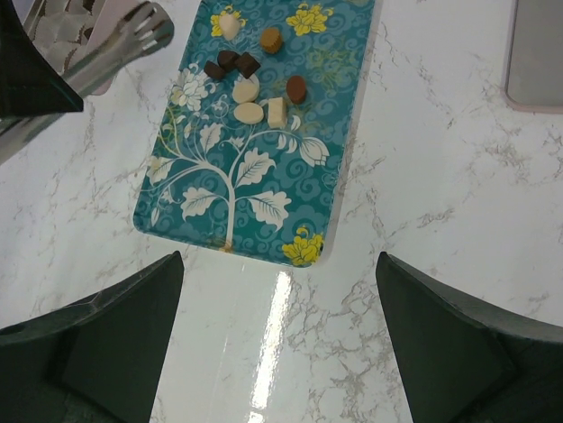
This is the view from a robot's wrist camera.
Tell me if the surface at (x=91, y=326) is beyond 200 mm from the camera.
No
Along the viewing direction, how far away is the surface at (x=23, y=181)? Answer in mm.
591 mm
depth of the surface at (x=44, y=295)
Answer in mm.
514 mm
The surface at (x=444, y=230) or the surface at (x=206, y=117): which one is nearer the camera?
The surface at (x=444, y=230)
At what distance from the camera does the surface at (x=241, y=397) appear? Answer in mm.
384 mm
Let me know the depth of the surface at (x=282, y=118). Answer in mm.
435 mm
Kindly provide the distance between the surface at (x=241, y=397) and the surface at (x=23, y=181). Answer in mm.
512 mm
